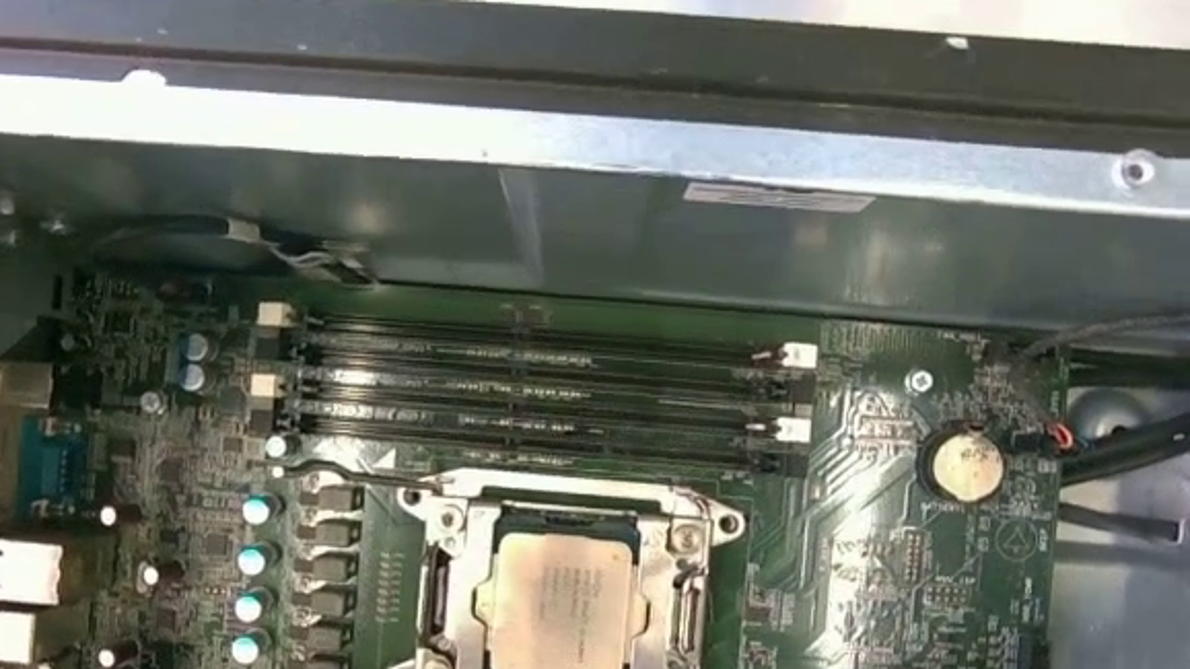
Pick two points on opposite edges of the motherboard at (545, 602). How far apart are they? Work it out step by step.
Physical size ≈ 28.6 cm
Edges: (94, 587), (1045, 620)
Apparent size = √((1045 - 94)² + (620 - 587)²) = 952 px
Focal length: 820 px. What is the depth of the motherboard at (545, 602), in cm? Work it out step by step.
Distance from the camera = focal length · physical size / apparent size = 820 · 28.6 / 952 = 24.6 cm
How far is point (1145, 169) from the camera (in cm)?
9.3
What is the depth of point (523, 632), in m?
0.237
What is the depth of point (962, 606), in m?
0.241
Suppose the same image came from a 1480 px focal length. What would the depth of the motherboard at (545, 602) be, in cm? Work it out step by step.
Distance from the camera = focal length · physical size / apparent size = 1480 · 28.6 / 952 = 44.5 cm
